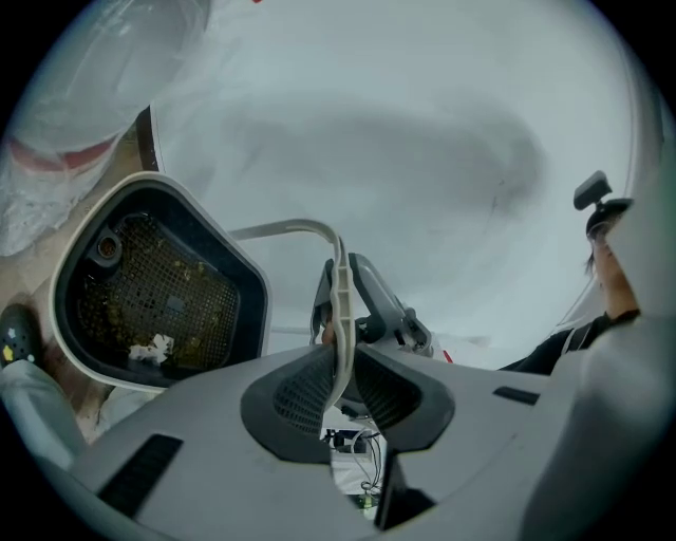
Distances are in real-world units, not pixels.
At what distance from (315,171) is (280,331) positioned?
510 millimetres

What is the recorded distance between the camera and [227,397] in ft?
0.147

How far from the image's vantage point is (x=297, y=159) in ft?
0.825

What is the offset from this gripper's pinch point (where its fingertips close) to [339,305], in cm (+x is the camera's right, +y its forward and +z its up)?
(-0.8, 0.2, 2.7)

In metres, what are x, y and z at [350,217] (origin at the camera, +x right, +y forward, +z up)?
(0.022, 0.313, 0.106)

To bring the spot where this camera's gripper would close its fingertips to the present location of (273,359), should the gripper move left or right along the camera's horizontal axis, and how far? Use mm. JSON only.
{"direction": "left", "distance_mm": 45}

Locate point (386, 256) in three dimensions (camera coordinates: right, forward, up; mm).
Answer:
(108, 360, 30)

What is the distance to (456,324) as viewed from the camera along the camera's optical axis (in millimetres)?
500

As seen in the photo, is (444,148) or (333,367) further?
(444,148)

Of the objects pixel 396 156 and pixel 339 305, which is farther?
pixel 396 156

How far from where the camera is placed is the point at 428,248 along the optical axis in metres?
0.339

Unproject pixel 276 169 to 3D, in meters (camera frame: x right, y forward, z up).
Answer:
(-0.120, 0.263, 0.190)

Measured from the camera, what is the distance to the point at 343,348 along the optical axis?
10.3 centimetres

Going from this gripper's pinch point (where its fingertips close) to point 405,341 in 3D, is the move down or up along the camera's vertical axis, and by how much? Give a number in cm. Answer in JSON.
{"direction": "down", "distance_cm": 2.7}

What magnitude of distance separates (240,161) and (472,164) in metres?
0.451

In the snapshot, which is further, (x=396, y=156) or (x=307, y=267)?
(x=307, y=267)

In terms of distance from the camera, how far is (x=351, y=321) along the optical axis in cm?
10.9

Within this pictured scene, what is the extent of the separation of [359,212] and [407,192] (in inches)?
3.95

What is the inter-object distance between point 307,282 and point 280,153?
29.7cm

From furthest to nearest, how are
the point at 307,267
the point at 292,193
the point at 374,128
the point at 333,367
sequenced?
1. the point at 307,267
2. the point at 292,193
3. the point at 374,128
4. the point at 333,367

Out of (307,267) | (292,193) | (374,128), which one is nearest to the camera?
(374,128)

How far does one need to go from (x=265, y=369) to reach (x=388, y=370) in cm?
6.3

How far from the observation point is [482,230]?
29.1 centimetres

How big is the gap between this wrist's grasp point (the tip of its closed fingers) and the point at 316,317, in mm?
48

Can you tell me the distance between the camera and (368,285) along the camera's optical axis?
0.143m

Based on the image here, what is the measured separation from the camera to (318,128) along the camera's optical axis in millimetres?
219

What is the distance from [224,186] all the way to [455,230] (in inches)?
20.21
